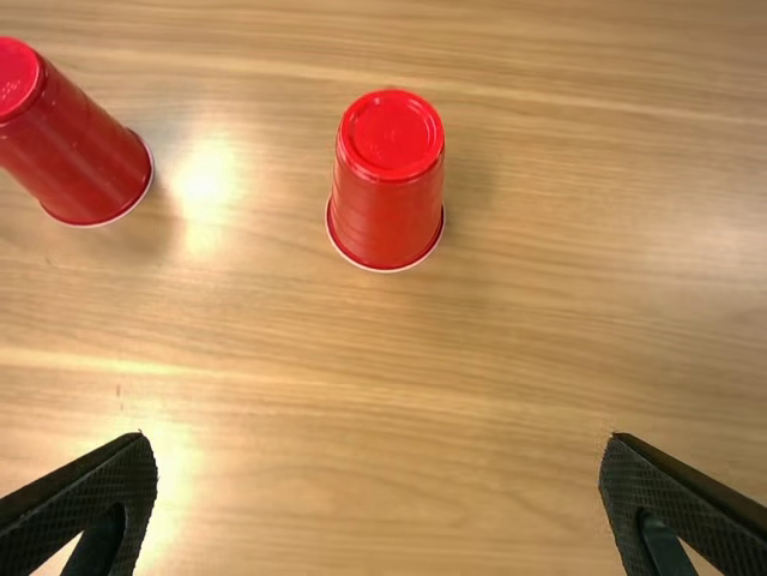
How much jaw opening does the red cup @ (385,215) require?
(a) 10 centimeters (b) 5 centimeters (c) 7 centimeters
(c)
